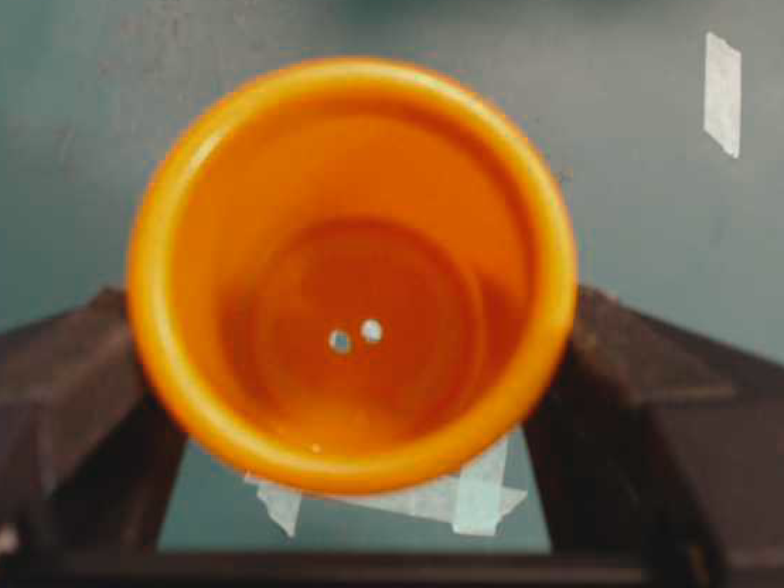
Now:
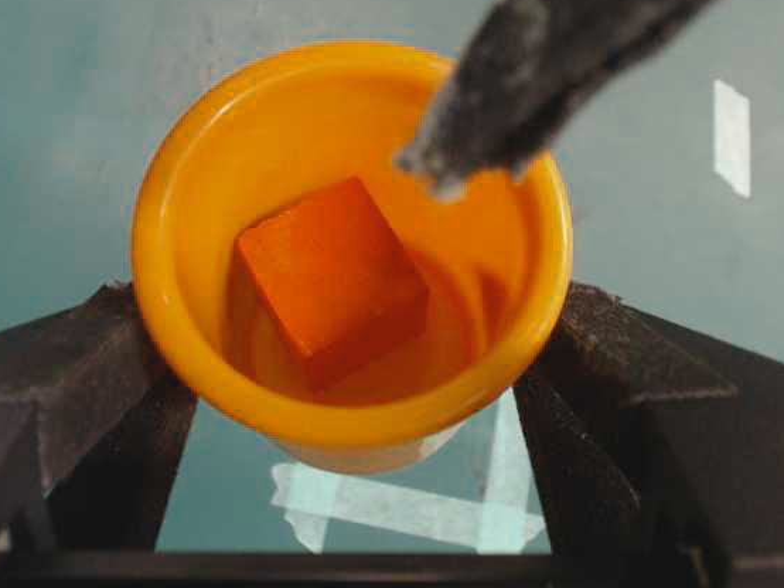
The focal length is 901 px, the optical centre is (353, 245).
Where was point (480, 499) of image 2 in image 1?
[456, 474]
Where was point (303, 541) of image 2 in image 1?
[276, 519]
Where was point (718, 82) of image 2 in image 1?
[709, 36]
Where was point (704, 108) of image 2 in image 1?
[693, 63]
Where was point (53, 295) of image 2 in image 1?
[16, 270]
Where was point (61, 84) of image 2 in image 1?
[20, 45]
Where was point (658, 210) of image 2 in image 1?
[644, 172]
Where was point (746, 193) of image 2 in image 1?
[735, 152]
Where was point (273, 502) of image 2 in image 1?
[246, 480]
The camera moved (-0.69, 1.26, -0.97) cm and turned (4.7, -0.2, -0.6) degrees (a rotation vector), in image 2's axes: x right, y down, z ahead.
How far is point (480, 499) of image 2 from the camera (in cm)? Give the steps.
Match in image 1: (456, 474)
Lens distortion: small
With the camera's turn undone = (456, 474) rotated by (-4.7, 0.2, 0.6) degrees = (459, 556)
Shift in y = 556 - 499 = 57 px
Pixels from centre = 556 - 245 = 311 px
Depth = (focal length × move down - pixels from centre × move ahead) / shift = (901 × 1.26 - 311 × (-0.97)) / 57 = (1135.26 - (-301.67)) / 57 = 1436.93 / 57 = 25.2 cm
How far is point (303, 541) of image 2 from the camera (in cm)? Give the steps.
Match in image 1: (276, 519)
Lens distortion: small
With the camera's turn undone = (276, 519) rotated by (-4.7, 0.2, 0.6) degrees = (274, 601)
Shift in y = 601 - 541 = 60 px
Pixels from centre = 601 - 245 = 356 px
Depth = (focal length × move down - pixels from centre × move ahead) / shift = (901 × 1.26 - 356 × (-0.97)) / 60 = (1135.26 - (-345.32)) / 60 = 1480.58 / 60 = 24.7 cm
